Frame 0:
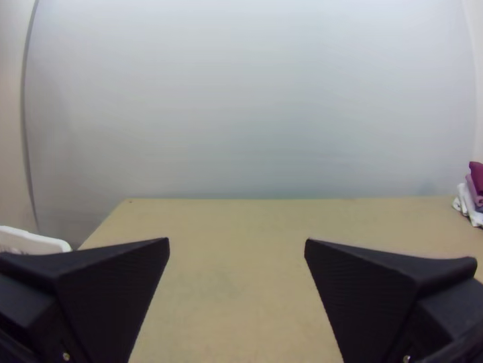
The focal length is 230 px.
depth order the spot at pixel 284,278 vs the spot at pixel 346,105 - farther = spot at pixel 346,105
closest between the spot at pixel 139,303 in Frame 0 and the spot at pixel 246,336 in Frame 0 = spot at pixel 139,303 in Frame 0
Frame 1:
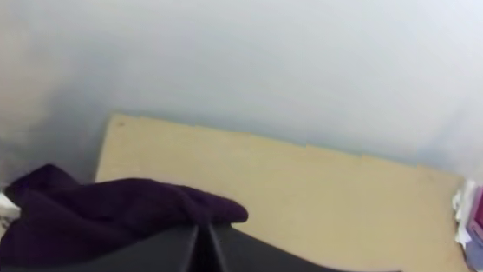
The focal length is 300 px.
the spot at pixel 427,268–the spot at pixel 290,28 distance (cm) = 64
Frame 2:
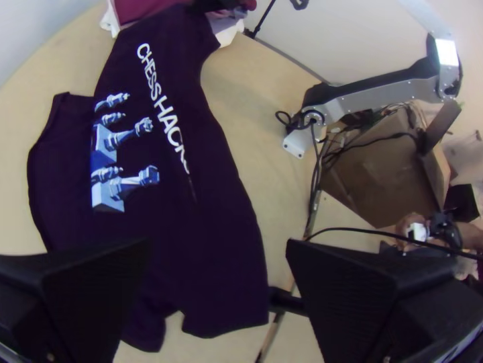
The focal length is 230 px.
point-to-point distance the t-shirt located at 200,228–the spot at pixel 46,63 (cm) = 51
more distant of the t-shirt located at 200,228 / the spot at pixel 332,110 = spot at pixel 332,110
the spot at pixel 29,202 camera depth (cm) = 26
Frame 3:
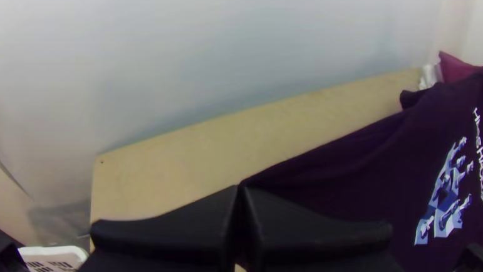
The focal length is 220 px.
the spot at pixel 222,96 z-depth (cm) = 52
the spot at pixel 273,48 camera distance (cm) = 48
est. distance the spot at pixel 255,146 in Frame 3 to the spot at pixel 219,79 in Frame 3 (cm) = 18
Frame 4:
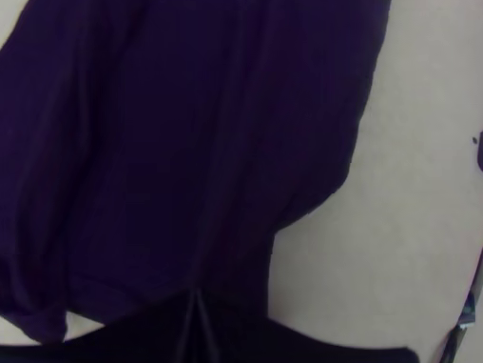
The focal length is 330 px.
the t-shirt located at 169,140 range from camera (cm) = 22
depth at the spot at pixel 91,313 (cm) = 19
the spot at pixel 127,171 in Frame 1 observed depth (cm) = 51
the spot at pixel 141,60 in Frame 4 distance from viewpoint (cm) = 23
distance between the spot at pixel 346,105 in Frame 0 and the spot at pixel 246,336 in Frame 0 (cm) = 59
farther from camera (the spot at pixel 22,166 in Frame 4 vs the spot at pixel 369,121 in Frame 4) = spot at pixel 369,121 in Frame 4
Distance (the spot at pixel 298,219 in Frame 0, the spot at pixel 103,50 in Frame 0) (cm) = 62
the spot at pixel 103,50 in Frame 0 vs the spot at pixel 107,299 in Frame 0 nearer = spot at pixel 107,299 in Frame 0
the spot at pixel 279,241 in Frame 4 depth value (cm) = 22
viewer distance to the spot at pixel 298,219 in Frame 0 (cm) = 43
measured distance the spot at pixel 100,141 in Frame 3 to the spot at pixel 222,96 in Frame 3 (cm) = 34
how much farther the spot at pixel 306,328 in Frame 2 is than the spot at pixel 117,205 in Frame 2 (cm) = 9
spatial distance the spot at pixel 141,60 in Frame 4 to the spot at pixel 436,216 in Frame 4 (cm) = 27
